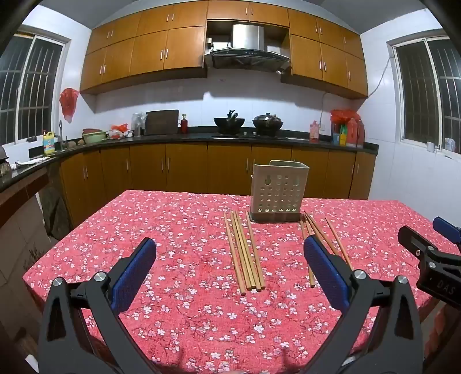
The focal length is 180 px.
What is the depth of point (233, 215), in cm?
45.2
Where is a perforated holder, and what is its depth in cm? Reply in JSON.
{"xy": [279, 182], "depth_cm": 39.7}
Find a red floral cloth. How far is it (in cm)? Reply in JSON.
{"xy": [188, 317], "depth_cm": 17.6}
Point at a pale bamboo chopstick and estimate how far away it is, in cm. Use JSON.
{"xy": [228, 231], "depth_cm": 37.2}
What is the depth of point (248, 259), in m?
0.289
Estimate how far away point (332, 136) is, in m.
1.891
